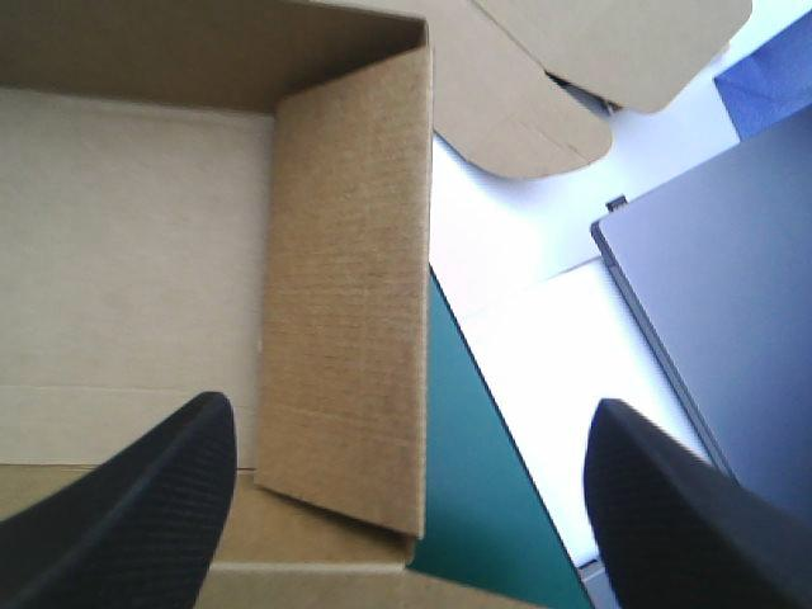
I need the approach-axis distance from the fingertips to the box near (154, 291). Round it.
=> Around 8 inches.
